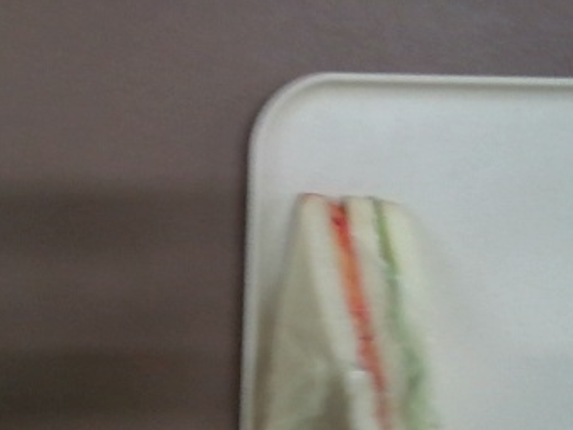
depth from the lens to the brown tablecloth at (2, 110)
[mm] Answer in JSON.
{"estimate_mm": 291}
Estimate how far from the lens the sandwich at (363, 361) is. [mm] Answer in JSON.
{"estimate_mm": 272}
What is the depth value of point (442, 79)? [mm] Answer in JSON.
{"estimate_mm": 302}
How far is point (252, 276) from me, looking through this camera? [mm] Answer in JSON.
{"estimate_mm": 308}
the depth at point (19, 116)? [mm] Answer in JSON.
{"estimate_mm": 292}
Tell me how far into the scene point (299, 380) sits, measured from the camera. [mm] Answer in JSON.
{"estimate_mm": 295}
